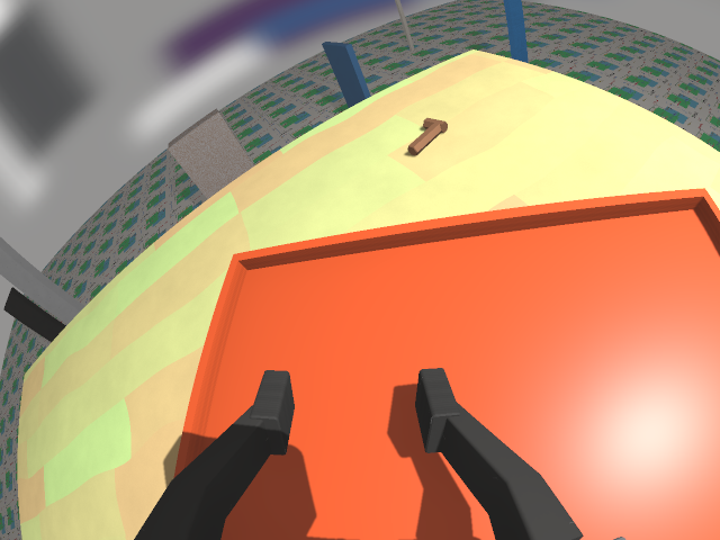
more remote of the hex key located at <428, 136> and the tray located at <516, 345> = hex key
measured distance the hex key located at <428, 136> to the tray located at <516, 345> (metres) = 0.168
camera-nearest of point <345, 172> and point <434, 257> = point <434, 257>
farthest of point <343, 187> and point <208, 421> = point <343, 187>
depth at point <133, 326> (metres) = 0.233
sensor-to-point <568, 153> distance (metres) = 0.189
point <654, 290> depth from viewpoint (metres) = 0.117
